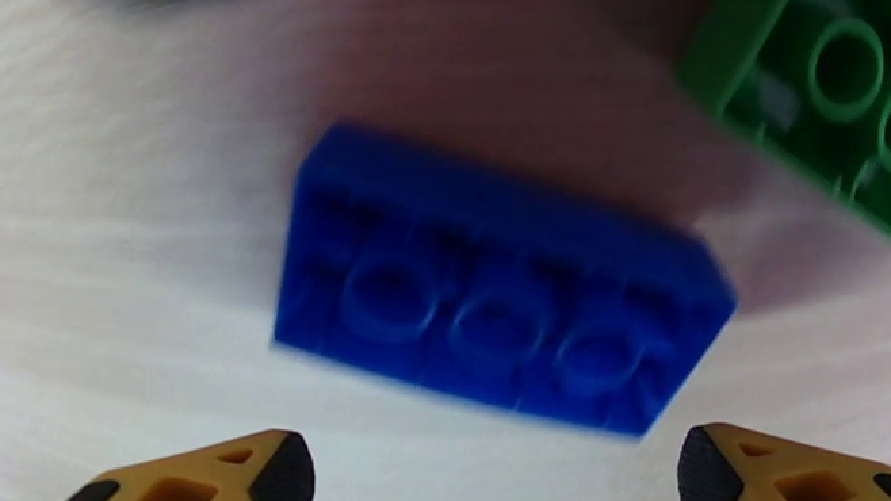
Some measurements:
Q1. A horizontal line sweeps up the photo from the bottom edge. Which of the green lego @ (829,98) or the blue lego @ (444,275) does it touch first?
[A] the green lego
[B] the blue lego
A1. B

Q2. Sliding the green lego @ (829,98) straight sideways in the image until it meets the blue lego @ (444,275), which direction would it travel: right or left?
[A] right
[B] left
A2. B

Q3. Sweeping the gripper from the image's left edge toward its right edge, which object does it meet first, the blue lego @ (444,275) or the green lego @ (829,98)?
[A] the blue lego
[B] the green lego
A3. A

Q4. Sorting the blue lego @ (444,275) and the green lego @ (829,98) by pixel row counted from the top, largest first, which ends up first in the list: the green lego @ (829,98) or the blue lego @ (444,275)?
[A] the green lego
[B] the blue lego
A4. B

